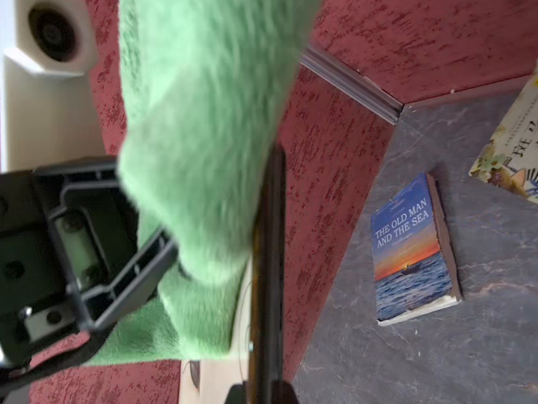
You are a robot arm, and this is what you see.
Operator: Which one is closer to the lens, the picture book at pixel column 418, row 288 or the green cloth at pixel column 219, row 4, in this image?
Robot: green cloth
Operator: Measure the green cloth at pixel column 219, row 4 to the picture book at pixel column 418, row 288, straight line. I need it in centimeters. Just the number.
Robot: 52.5
